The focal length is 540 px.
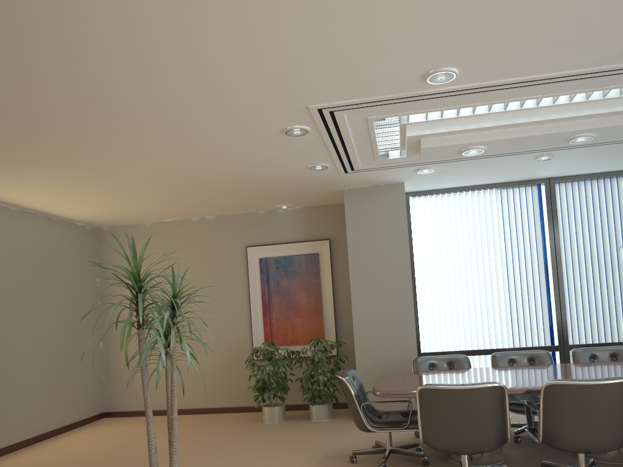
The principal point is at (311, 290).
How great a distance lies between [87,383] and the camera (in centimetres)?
816

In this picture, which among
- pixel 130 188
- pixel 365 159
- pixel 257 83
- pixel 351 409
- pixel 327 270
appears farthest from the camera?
pixel 327 270

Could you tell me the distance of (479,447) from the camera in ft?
12.9

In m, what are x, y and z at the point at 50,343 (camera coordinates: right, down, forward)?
(-3.59, 0.73, 7.38)

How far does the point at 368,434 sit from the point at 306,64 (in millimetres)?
4191

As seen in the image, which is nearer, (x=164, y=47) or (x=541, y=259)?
(x=164, y=47)

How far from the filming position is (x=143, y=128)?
4.39 metres

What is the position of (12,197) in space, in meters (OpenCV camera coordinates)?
(-3.54, -1.10, 6.36)

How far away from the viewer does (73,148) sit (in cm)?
477

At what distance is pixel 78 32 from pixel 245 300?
5.53 meters

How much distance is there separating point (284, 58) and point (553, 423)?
3.10m

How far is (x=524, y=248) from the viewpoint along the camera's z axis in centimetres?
742

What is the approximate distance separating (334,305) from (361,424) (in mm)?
3281

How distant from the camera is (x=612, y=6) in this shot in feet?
9.88

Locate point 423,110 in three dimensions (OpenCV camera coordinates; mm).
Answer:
(923, -1477, 4411)

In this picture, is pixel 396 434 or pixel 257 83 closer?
pixel 257 83

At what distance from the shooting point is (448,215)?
7.61m

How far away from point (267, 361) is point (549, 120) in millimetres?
5117

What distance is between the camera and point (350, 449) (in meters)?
5.58

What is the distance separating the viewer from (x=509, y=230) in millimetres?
7432

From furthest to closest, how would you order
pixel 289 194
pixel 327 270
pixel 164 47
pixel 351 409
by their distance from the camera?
1. pixel 327 270
2. pixel 289 194
3. pixel 351 409
4. pixel 164 47

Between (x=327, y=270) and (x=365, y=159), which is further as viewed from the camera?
(x=327, y=270)

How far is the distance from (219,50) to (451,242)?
16.7 feet
